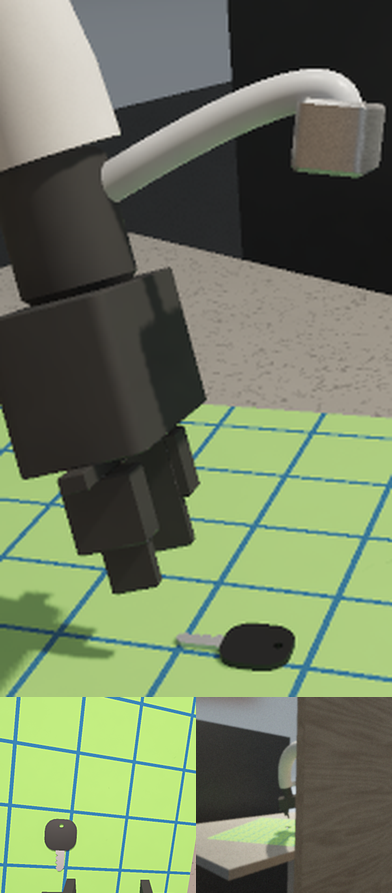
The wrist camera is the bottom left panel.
Measured against the claw, the key at (60, 838) lies left.
The gripper's remaining advance to be level with the key at (60, 838) is 4.7 centimeters.
Relative to where the jaws point in the wrist view, the key at (60, 838) is 1.4 centimeters up.
